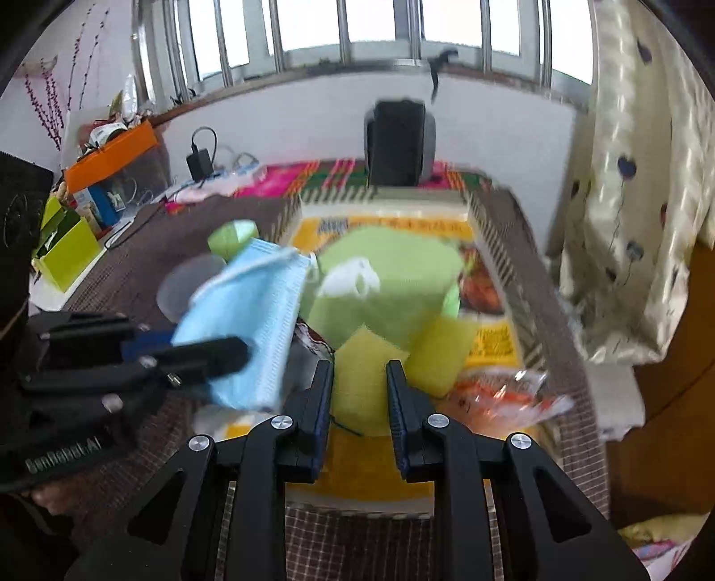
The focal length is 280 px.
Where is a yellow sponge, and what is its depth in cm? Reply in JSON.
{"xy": [358, 406], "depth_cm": 10.5}
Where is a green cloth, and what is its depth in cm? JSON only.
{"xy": [415, 269], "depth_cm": 16.7}
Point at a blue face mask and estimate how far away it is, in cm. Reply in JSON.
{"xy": [251, 301], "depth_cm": 13.3}
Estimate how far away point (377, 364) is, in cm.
11.4
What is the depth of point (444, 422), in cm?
7.7
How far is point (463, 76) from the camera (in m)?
0.370
